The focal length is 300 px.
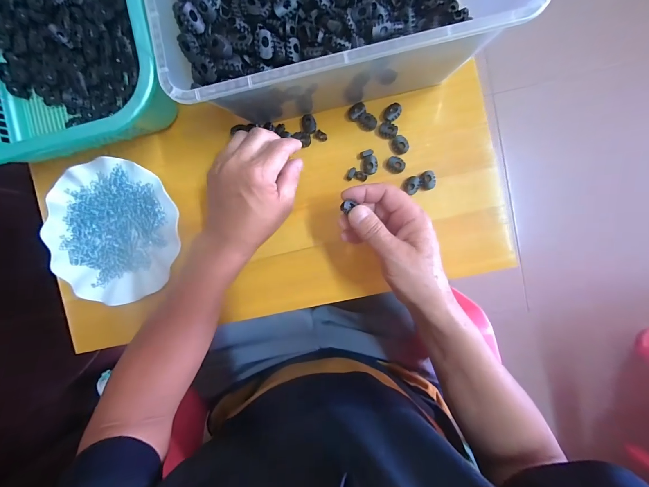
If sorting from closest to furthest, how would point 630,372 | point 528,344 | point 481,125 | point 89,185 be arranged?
point 481,125
point 89,185
point 528,344
point 630,372

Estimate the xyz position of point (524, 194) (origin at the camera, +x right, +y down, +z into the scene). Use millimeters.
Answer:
(927, -227, 1378)

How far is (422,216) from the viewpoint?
0.916 ft

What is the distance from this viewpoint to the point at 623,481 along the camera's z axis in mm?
245

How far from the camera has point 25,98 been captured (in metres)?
0.403

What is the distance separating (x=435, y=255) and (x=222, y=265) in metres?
0.207

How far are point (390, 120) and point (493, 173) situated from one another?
5.29 inches

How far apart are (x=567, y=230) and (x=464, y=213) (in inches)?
47.54

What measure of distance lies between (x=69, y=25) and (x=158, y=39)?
25.0cm

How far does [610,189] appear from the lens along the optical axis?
3.702ft

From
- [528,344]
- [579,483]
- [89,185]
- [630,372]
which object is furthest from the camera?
[630,372]

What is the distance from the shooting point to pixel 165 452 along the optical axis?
0.321 meters

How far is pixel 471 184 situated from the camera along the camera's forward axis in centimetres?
35.1

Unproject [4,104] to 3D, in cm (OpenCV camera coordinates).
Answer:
(-42.9, -18.6, 39.8)

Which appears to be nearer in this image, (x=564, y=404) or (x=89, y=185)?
(x=89, y=185)

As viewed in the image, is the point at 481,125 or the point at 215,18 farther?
the point at 481,125

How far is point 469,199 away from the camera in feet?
1.166

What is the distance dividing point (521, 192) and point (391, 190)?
140.0 centimetres

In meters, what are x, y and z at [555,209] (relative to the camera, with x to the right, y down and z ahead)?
(1.006, -0.148, 1.291)

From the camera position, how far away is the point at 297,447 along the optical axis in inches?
10.91

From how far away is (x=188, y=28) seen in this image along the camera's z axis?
0.247 m

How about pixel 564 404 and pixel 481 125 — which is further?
pixel 564 404

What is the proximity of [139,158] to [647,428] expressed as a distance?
1722mm
